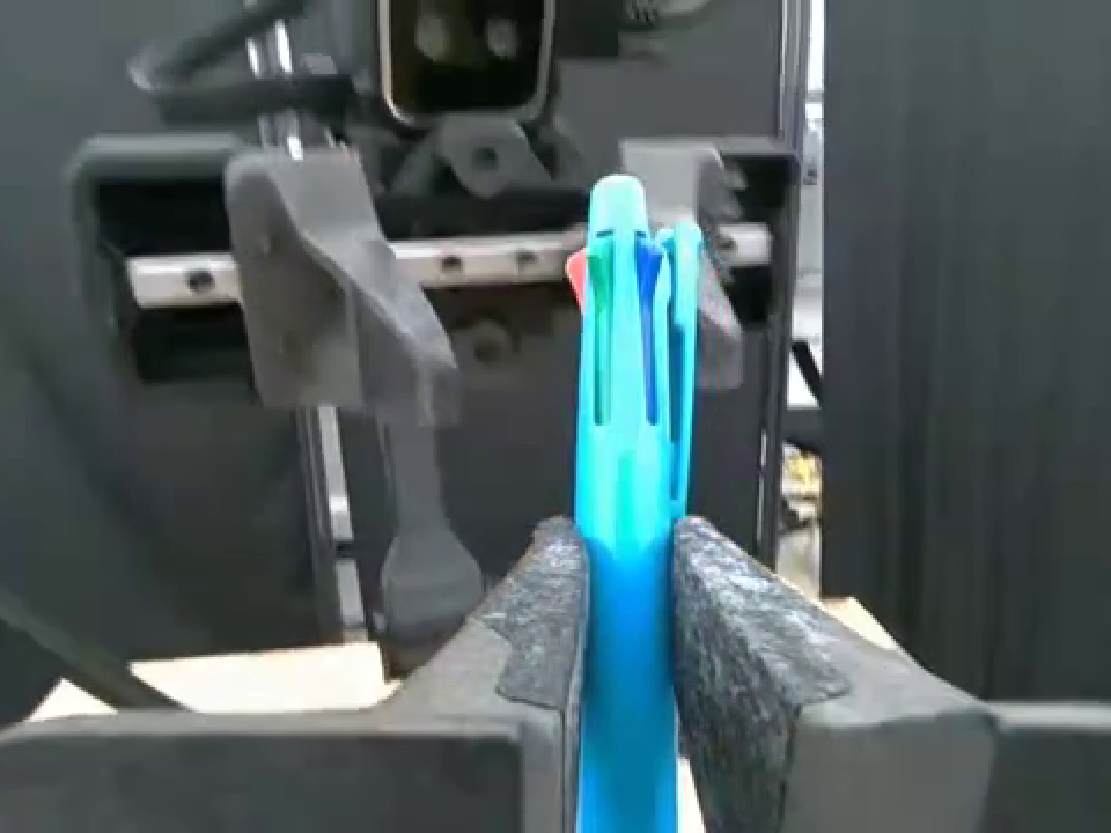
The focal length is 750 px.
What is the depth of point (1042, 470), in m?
1.41
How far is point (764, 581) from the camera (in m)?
0.08
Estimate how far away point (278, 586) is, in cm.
135.9
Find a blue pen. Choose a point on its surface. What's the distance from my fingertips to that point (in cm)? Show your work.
Where the fingertips would meet: pixel (619, 547), depth ≈ 10.9 cm
Blue pen: pixel (616, 440), depth ≈ 10.1 cm
Forward = object depth - fingertip depth = 10.1 - 10.9 = -0.8 cm
Right of the fingertips ≈ -0.1 cm
Down from the fingertips ≈ -1.6 cm
Total distance = sqrt(forward^2 + right^2 + down^2) = sqrt((-0.8)^2 + (-0.1)^2 + (-1.6)^2) = 1.8 cm
